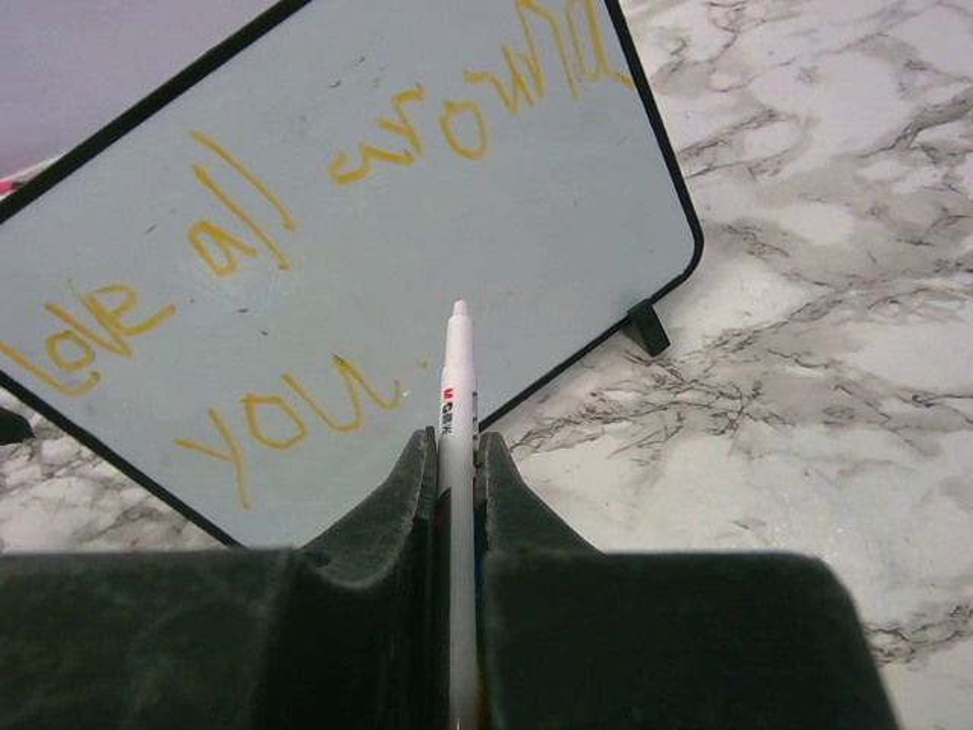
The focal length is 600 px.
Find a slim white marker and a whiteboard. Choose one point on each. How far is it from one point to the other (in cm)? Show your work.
Slim white marker: pixel (458, 409), depth ≈ 15.1 cm
Whiteboard: pixel (234, 274), depth ≈ 24.6 cm
Gap in the image plane ≈ 11.0 cm
Depth gap = 24.6 - 15.1 = 9.5 cm
Total distance = √(gap in the image plane² + depth gap²) = √(11.0² + 9.5²) = 14.5 cm
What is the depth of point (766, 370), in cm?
31.3
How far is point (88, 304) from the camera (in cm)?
23.3
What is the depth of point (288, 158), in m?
0.233
